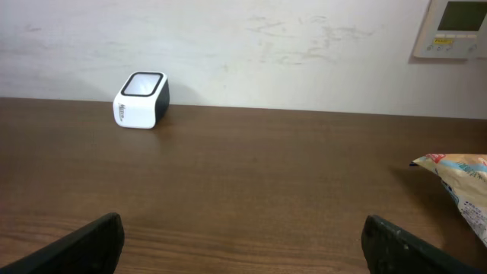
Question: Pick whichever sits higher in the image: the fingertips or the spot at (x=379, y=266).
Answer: In the image, the fingertips appear higher than the spot at (x=379, y=266).

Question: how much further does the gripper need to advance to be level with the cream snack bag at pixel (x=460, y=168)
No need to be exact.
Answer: To be level with the cream snack bag, the gripper must still advance 189 millimeters.

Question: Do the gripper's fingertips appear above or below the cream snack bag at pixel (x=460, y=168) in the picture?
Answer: In the picture, the gripper's fingertips are below the cream snack bag at pixel (x=460, y=168).

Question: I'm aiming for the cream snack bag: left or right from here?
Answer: The cream snack bag lies to the gripper's right.

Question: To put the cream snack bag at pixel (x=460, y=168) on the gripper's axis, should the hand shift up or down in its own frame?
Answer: For pointing at the cream snack bag at pixel (x=460, y=168), the required vertical shift in the tool frame is down.

